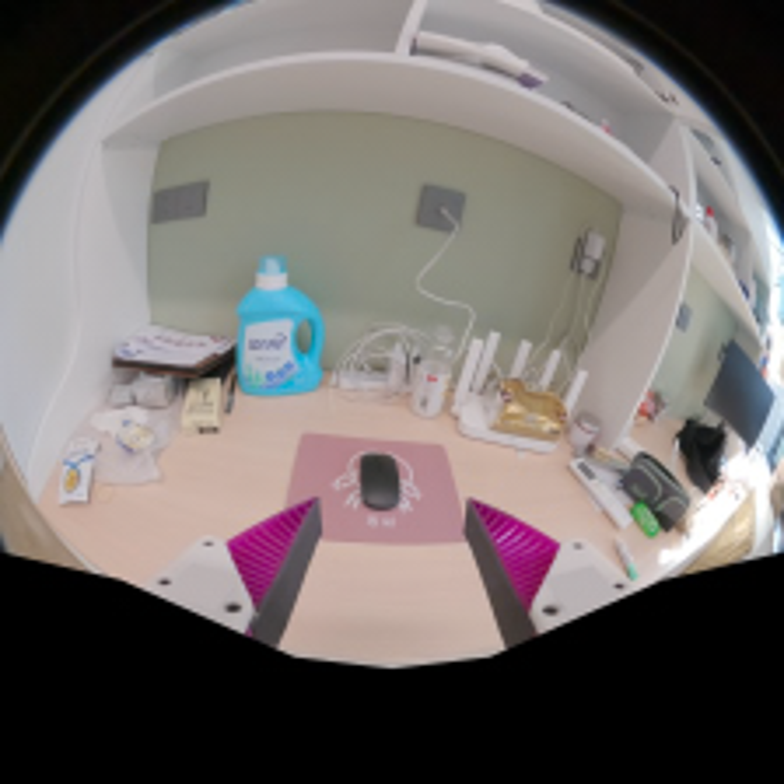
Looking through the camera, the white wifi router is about 64.3 cm away.
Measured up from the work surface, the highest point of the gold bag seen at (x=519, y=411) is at 10.9 cm.
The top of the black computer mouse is 2.3 cm above the work surface.
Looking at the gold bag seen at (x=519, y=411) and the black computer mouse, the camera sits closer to the black computer mouse.
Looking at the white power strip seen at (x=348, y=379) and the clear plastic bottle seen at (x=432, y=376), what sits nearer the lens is the clear plastic bottle.
